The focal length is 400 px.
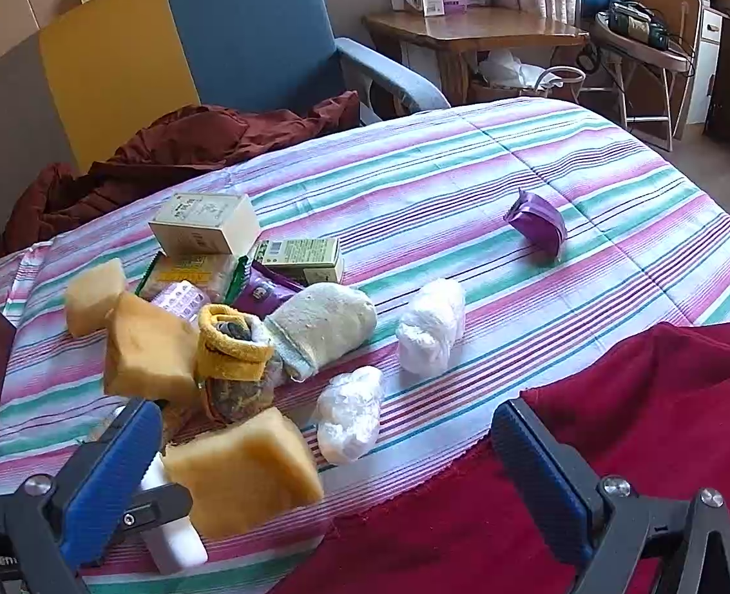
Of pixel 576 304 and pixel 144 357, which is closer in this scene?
pixel 144 357

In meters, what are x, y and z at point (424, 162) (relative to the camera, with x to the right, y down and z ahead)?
(0.073, -0.158, 0.447)

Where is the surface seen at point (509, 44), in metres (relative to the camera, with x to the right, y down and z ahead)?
(0.377, -0.617, 0.791)

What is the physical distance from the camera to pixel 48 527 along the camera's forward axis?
48 mm

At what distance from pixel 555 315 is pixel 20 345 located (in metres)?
0.537

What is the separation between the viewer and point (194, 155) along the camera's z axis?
55.7 centimetres

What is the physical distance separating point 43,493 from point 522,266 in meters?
0.344

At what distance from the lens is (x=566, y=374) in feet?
0.827

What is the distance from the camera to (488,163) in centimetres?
43.3

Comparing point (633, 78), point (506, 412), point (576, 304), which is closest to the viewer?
point (506, 412)

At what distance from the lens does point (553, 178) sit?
403 millimetres

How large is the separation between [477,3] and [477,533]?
1.500m

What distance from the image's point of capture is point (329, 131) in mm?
633

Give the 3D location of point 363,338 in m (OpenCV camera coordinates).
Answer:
(-0.001, 0.029, 0.273)

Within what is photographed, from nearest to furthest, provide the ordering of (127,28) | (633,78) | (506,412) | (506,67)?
1. (506,412)
2. (127,28)
3. (506,67)
4. (633,78)

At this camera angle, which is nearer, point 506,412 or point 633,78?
point 506,412

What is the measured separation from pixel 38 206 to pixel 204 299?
532mm

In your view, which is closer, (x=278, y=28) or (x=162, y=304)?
(x=162, y=304)

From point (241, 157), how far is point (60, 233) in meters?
0.341

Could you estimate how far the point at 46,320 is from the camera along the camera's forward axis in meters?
0.340

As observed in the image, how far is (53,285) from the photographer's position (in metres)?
0.380

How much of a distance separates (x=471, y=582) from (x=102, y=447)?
0.183m

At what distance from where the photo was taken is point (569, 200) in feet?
1.238
